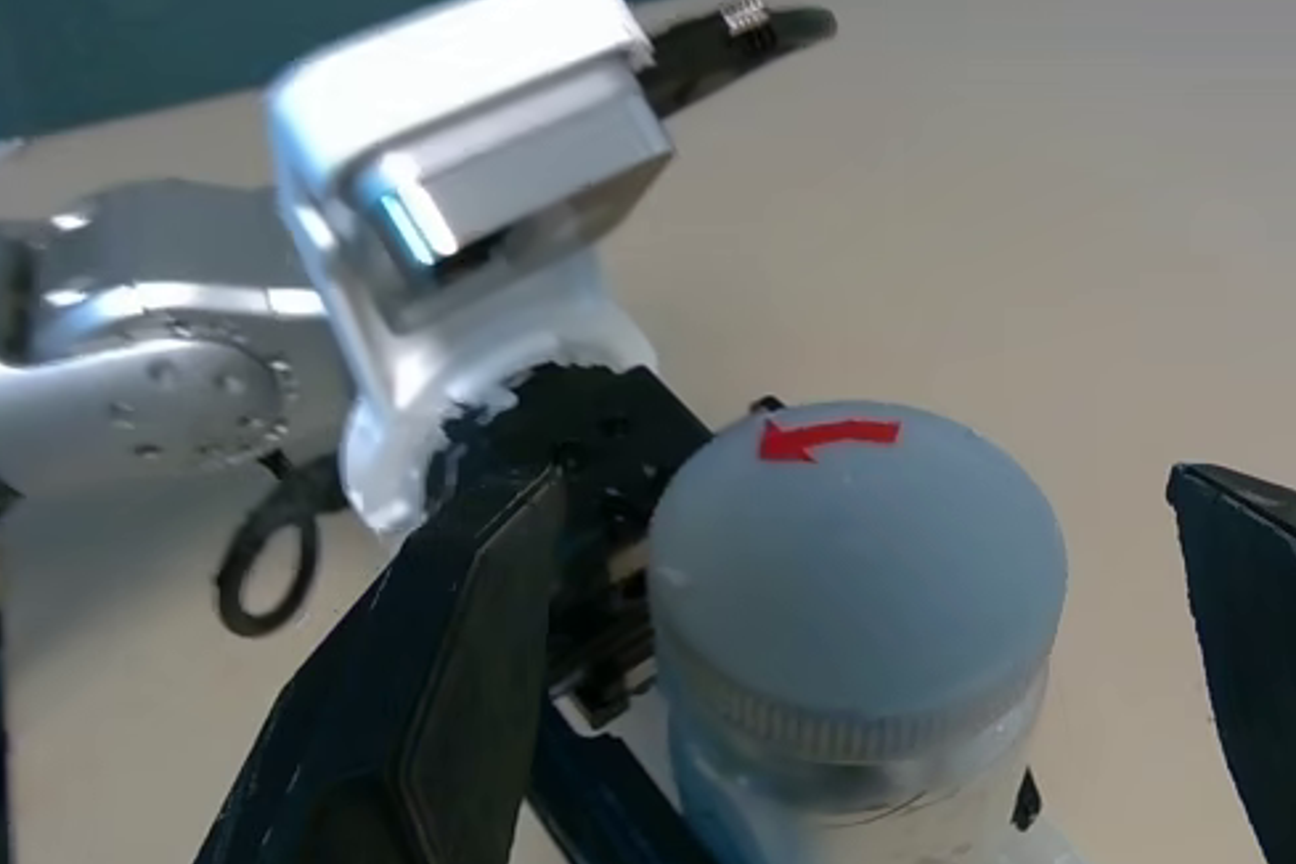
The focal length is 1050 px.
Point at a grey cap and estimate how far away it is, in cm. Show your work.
Position in the image: (860, 563)
Endpoints: (650, 583), (1064, 583)
Size in the image = 1064 − 650 = 414 px
True size ≈ 5.0 cm
Depth = focal length × true size / size in the image = 1050 × 5.0 / 414 = 12.7 cm
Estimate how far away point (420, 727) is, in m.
0.08
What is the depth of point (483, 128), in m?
0.13
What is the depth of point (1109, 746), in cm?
32.3
